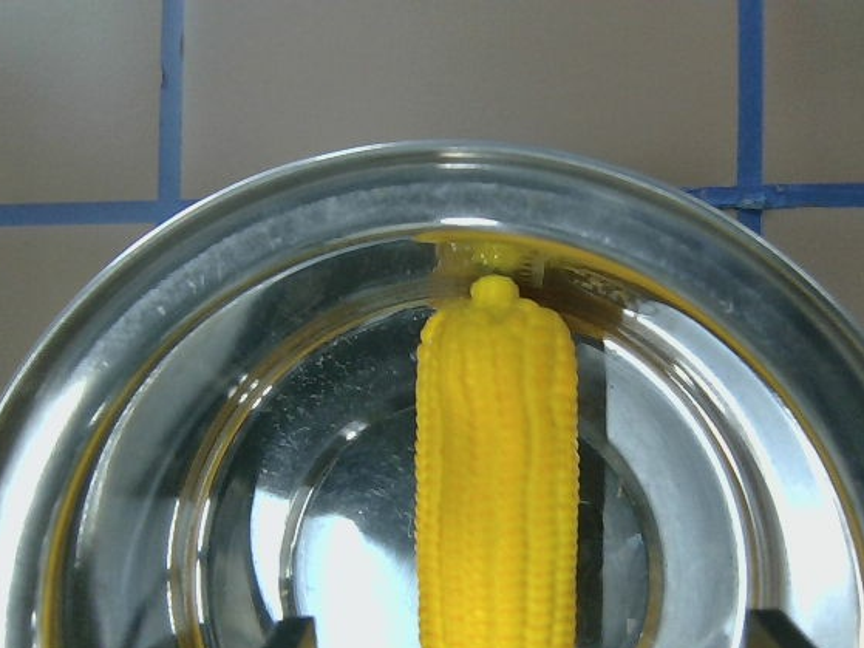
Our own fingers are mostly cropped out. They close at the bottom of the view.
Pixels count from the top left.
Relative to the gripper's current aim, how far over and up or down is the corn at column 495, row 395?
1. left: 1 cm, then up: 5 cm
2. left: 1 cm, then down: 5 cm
1
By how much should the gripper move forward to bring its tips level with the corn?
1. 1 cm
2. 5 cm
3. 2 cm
2
